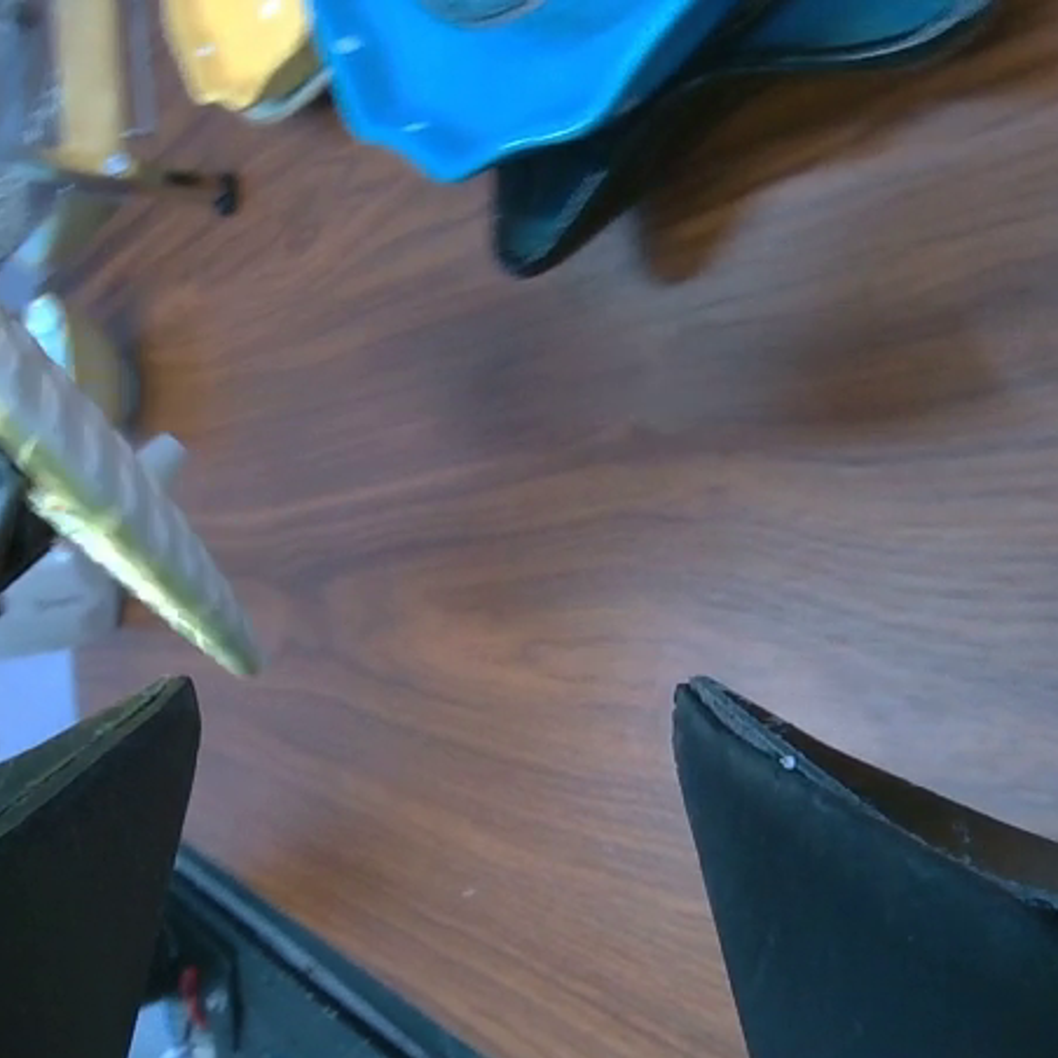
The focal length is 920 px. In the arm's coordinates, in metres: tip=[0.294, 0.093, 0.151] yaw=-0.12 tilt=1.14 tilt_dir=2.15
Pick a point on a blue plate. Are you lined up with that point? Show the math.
Blue plate: pixel (459, 94)
Going straight down, the gripper lands at: (883, 615)
Offset right in the image ≈ -0.096 m
Offset up in the image ≈ 0.141 m
Image right, in the arm's axes = (cos(yaw), sin(yaw)) = (cos(-0.12), sin(-0.12)) = (0.993, -0.120)
Image up, in the arm's axes = (-sin(yaw), cos(yaw)) = (0.120, 0.993)
Move = offset right * image right + offset up * image up = -0.096 * (0.993, -0.120) + 0.141 * (0.120, 0.993) = (-0.078, 0.152) m
New position = tip + move = (0.294, 0.093) + (-0.078, 0.152) = (0.216, 0.245) m
Length of the move = sqrt((-0.078)^2 + 0.152^2) = 0.171 m
Lined up (within 0.02 m)? 0.171 >= 0.02, so no
